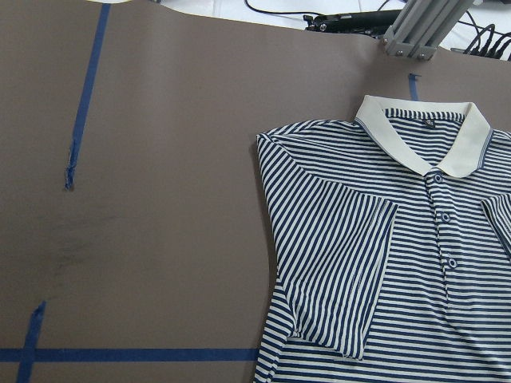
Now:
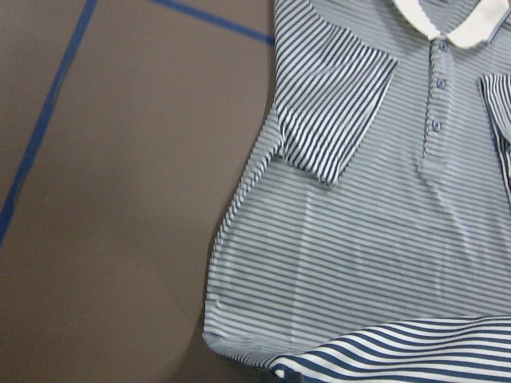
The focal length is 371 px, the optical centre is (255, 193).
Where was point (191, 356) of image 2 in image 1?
out of view
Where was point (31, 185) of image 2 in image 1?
out of view
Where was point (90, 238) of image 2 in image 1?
out of view
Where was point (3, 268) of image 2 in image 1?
out of view
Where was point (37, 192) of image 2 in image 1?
out of view
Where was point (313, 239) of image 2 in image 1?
out of view
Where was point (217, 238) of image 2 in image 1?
out of view
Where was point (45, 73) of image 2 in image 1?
out of view
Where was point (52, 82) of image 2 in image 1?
out of view
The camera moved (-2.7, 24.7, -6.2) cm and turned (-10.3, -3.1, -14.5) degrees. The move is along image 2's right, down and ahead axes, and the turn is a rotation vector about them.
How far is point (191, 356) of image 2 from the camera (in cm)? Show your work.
Match in image 1: out of view, so can't triangulate
Depth: about 33.2 cm
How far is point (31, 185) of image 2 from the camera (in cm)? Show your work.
Match in image 1: out of view, so can't triangulate
Depth: about 33.2 cm
